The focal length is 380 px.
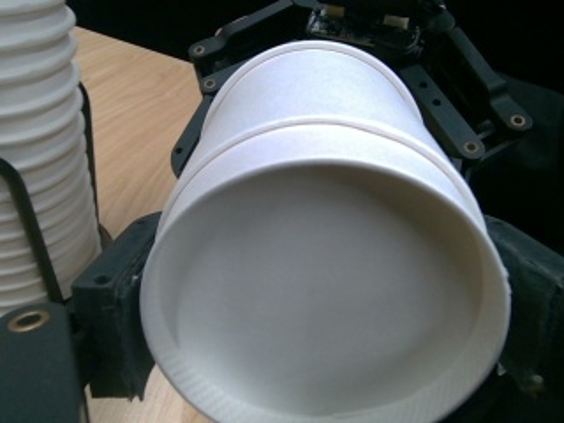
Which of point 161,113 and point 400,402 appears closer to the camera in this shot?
point 400,402

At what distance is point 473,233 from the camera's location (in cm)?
6.3

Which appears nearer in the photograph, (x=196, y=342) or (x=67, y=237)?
(x=196, y=342)

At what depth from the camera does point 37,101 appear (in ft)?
0.502

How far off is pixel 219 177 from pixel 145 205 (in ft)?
0.923

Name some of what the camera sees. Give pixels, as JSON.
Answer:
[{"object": "wire holder", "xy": [23, 212]}]

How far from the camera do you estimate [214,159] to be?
0.215 ft

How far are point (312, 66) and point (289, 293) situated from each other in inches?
2.07

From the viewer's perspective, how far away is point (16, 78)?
0.141 metres

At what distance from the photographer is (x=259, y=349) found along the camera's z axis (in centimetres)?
7.6

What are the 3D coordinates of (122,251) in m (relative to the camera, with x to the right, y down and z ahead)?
(-0.033, 0.008, 0.077)

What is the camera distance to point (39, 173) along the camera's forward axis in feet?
0.557

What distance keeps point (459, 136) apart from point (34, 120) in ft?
0.554

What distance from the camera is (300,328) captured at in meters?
0.074

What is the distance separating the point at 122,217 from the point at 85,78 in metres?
0.257

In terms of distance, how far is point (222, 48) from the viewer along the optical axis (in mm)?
166

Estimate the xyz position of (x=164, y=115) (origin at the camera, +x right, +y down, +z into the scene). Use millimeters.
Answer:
(-135, -110, 436)

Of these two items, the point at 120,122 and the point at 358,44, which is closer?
the point at 358,44
